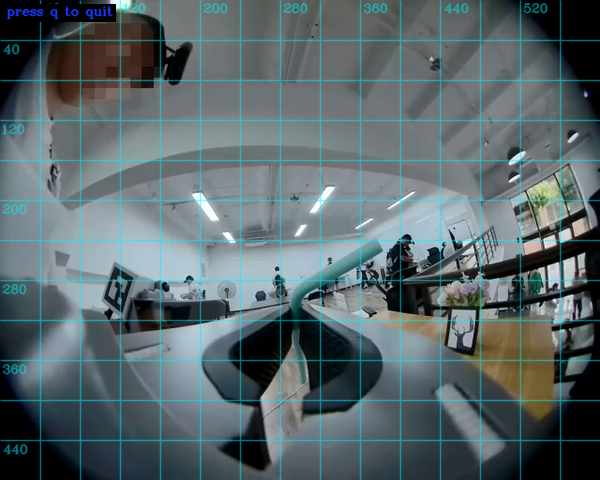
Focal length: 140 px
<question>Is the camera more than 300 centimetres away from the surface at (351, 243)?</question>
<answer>yes</answer>
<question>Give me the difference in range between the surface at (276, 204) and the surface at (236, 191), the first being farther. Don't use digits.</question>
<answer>one hundred fourteen centimetres</answer>
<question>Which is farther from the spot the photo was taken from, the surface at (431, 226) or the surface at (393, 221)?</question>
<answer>the surface at (393, 221)</answer>
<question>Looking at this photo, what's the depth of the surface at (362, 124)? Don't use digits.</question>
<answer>one hundred thirty-two centimetres</answer>
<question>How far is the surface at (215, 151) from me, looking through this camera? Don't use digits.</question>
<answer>eighty-four centimetres</answer>
